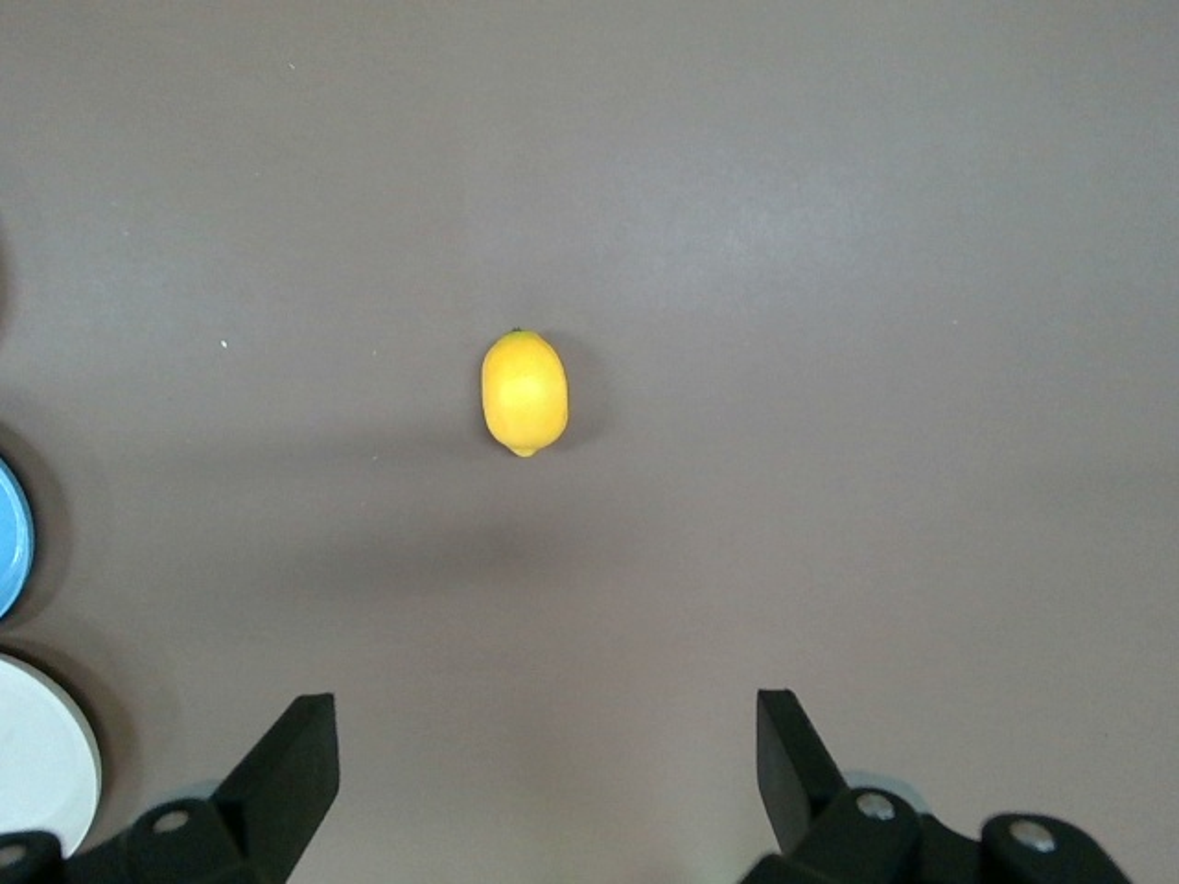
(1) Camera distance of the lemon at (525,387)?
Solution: 49.9 cm.
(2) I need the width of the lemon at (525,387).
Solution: 5.9 cm.
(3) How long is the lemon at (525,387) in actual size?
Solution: 9.1 cm.
